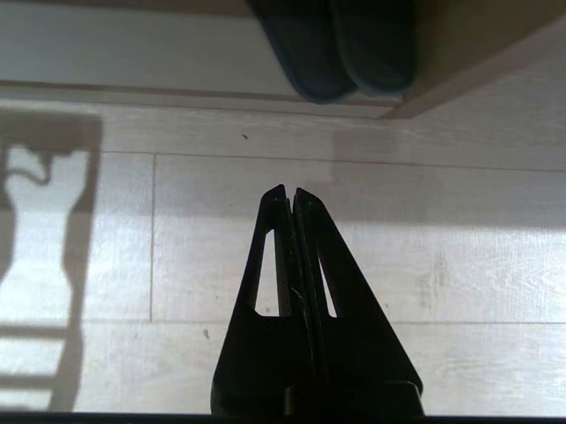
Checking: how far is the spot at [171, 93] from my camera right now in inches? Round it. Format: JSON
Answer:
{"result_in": 15}
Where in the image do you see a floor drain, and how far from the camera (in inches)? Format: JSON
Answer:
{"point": null, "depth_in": null}
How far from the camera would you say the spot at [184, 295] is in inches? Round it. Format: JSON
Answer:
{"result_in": 18}
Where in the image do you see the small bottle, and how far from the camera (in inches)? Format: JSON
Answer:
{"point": null, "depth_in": null}
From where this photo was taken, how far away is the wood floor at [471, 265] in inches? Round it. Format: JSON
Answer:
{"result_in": 20}
